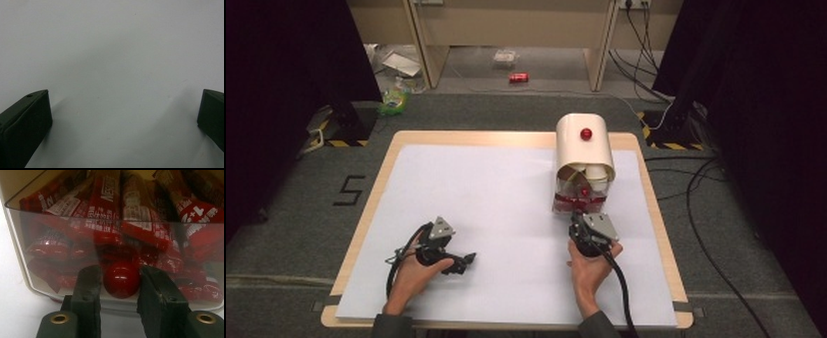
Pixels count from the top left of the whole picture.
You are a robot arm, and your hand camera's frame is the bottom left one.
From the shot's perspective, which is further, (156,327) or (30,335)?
(30,335)

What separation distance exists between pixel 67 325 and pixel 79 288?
0.018 metres

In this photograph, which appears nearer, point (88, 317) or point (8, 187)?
point (88, 317)

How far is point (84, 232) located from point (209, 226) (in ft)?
0.194

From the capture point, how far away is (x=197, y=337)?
6.3 centimetres

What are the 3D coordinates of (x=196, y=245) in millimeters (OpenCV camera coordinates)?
(42, -4, 113)

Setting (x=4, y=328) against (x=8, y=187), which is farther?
(x=4, y=328)

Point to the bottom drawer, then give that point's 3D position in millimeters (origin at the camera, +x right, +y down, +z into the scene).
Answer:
(81, 252), at (-15, 0, 102)

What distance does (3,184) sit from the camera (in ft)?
0.358

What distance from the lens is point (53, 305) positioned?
0.162 meters

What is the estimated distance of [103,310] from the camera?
0.525ft

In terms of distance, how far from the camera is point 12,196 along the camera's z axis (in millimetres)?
113

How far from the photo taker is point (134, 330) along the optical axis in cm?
14.7

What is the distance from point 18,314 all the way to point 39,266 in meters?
0.051

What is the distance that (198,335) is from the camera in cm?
6.3

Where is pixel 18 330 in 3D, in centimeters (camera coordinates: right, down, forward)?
(-6.4, 5.2, 14.4)

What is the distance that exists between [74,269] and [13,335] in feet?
0.239

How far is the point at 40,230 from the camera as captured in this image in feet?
0.395
